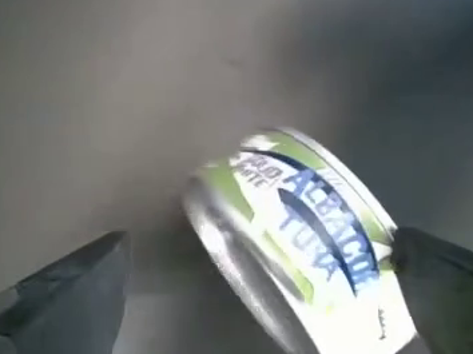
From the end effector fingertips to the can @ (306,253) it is 1.0 centimetres.
